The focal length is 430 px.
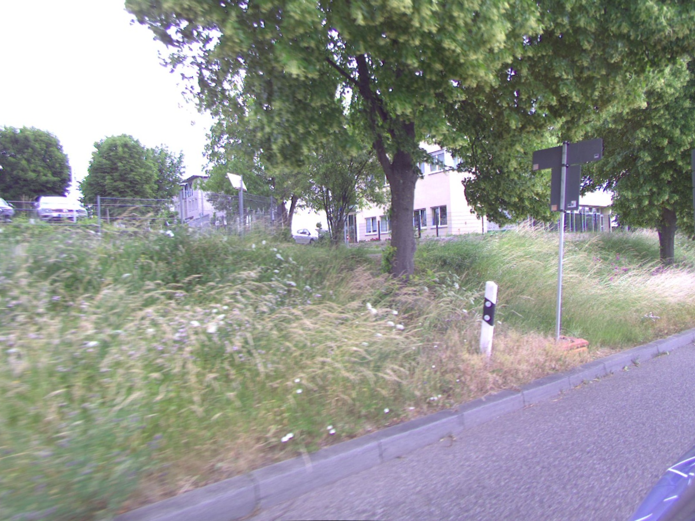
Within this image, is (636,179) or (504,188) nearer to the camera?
(504,188)

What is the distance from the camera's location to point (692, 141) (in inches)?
516

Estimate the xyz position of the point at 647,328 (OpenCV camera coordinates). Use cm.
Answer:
(505, 111, 743)

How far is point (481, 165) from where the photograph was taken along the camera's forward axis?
795 centimetres

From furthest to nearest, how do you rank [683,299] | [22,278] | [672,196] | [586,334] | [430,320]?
[672,196]
[683,299]
[586,334]
[430,320]
[22,278]

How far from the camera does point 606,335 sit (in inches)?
273

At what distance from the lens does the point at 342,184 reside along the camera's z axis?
643 inches

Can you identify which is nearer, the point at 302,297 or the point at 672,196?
the point at 302,297

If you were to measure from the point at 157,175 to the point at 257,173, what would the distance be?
1216 inches

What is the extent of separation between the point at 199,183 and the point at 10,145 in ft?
122

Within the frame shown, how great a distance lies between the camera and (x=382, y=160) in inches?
294

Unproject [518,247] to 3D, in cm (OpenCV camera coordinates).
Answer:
(524, -40, 1339)

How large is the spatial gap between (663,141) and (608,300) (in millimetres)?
7823

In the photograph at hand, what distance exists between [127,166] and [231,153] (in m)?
38.3

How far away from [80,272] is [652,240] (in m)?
22.6

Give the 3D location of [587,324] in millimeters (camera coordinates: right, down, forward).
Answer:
(4132, 1059, 7575)

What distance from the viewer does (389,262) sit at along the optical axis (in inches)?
304

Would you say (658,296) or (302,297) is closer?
(302,297)

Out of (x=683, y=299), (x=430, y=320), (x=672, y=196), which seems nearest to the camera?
(x=430, y=320)

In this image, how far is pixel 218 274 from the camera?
6.26m

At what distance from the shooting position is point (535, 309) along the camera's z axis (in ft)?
25.8

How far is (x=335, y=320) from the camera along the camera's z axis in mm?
6815

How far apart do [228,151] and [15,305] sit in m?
3.16
